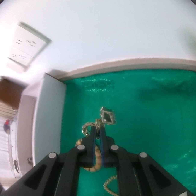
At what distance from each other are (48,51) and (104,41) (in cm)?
13.7

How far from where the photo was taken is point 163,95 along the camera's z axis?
159mm

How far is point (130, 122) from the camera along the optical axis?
18.2 centimetres

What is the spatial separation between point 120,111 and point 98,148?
98 millimetres

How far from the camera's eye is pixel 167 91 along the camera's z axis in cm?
15.3

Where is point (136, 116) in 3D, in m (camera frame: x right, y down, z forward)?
(0.081, 0.038, 0.180)

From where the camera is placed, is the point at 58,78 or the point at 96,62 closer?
the point at 96,62

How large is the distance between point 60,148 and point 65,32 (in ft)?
1.03

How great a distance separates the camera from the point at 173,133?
5.07 inches

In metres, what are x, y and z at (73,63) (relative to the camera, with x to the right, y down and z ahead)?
(-0.064, -0.092, 0.231)

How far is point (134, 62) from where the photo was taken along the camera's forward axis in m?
0.17

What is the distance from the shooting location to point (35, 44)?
14.9 cm

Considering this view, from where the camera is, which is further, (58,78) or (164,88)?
(58,78)

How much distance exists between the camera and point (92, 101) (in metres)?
0.25

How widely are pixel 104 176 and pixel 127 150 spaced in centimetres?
9.1

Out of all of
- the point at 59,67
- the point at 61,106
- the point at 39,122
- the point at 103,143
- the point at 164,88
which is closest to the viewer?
the point at 103,143

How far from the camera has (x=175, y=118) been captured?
5.30 inches
